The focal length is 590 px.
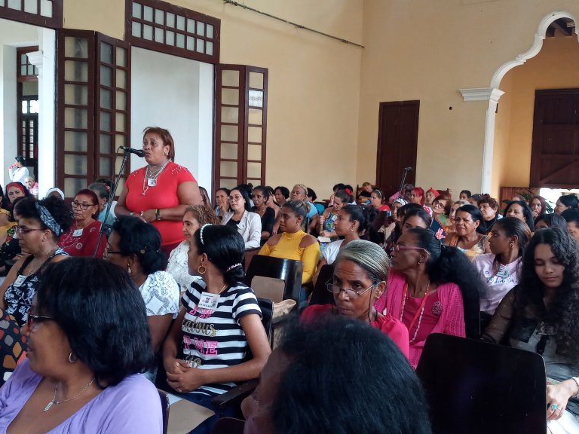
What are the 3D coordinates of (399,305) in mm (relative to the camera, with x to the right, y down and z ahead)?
(485, 391, 2593)

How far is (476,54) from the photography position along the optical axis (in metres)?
10.2

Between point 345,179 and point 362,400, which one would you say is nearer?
point 362,400

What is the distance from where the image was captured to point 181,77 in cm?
888

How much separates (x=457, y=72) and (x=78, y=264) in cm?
997

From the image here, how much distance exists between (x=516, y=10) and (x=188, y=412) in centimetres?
967

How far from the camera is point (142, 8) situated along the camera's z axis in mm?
7330

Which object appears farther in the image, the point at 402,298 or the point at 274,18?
the point at 274,18

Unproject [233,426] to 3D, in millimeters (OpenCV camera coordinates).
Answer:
(-143, 535, 1503)

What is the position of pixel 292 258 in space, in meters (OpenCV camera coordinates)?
(0.02, 0.29, 4.12)

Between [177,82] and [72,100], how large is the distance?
2721 millimetres

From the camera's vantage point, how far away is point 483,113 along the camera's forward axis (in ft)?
33.4

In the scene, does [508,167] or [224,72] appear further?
[508,167]

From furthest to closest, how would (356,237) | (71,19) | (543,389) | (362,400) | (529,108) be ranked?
1. (529,108)
2. (71,19)
3. (356,237)
4. (543,389)
5. (362,400)

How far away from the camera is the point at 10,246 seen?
3407mm

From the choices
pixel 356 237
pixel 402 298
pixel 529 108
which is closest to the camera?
pixel 402 298

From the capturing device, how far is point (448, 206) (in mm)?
7220

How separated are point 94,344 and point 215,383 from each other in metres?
0.93

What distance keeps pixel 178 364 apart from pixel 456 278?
122 cm

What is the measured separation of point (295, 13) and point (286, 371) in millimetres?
9727

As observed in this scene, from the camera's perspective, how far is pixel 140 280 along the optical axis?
2509 millimetres

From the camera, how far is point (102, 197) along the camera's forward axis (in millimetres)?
5071

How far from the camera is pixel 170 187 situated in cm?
354
